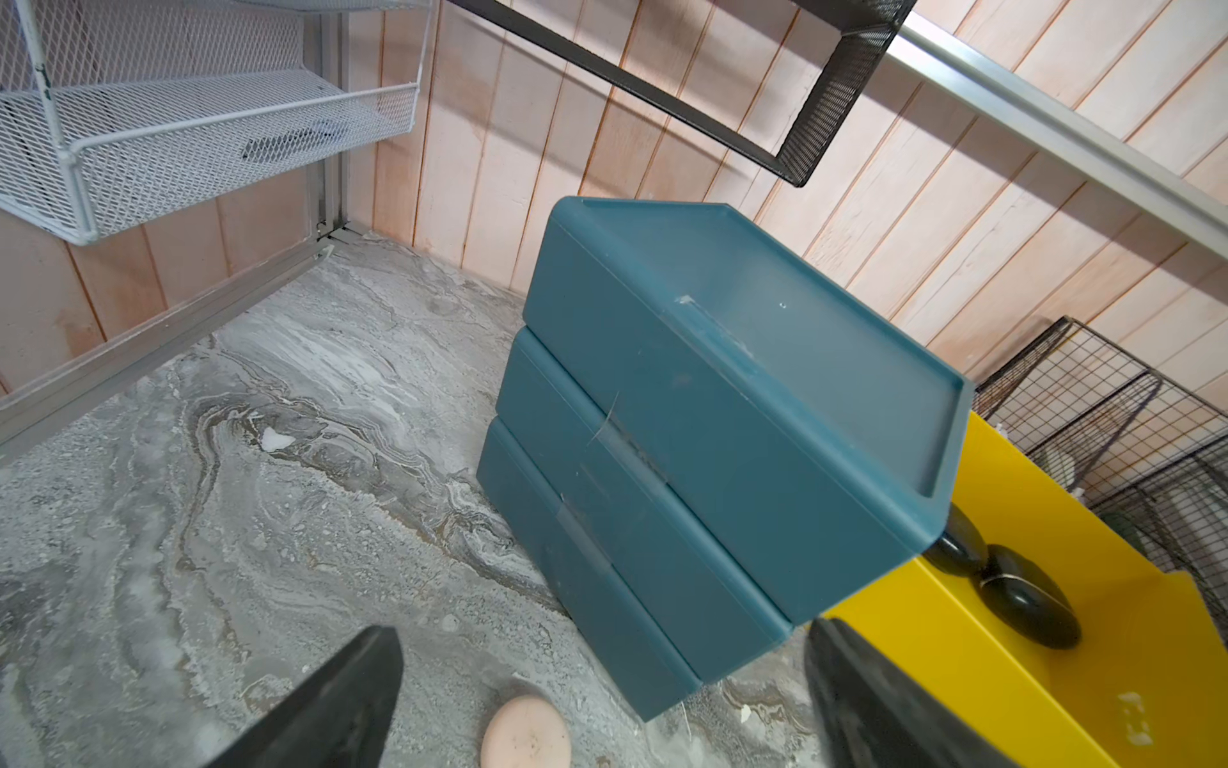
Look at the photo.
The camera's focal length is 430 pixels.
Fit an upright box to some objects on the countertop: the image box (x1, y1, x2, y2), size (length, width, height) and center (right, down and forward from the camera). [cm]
- teal plastic drawer unit: [496, 329, 793, 682], [19.2, 1.3, 14.7], [-1.9, 9.0, 25.9] cm

